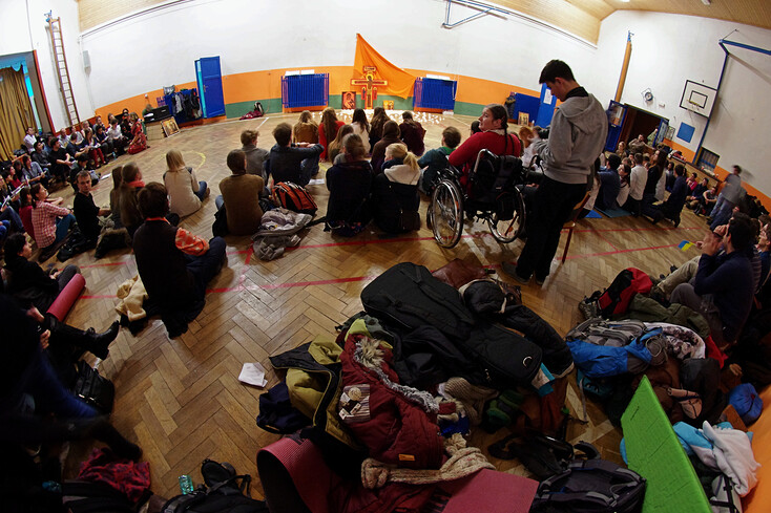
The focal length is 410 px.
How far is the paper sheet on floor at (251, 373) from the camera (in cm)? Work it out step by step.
Endpoints: (238, 379), (266, 379)
Real size ~ 19.8 cm
Apparent size = 266 - 238 = 28 px
Depth = focal length * real size / apparent size = 410 * 19.8 / 28 = 289.9 cm
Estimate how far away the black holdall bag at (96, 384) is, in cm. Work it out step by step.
Endpoints: (79, 361), (109, 414)
Real size ~ 37.8 cm
Apparent size = sqrt((109 - 79)**2 + (414 - 361)**2) = 61 px
Depth = focal length * real size / apparent size = 410 * 37.8 / 61 = 254.1 cm
